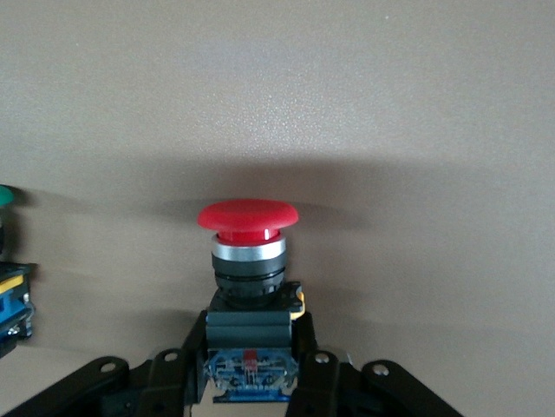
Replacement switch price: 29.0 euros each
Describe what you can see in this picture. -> A black gripper is at a push-button switch with a red mushroom-shaped top and a blue base, in front of a plain beige surface, with part of a similar green-topped item at the left edge.
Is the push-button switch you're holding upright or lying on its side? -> Upright
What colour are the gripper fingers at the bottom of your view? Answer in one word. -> Black
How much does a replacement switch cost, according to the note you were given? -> A replacement switch costs 29.0 euros.
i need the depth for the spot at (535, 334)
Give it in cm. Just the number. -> 15.0
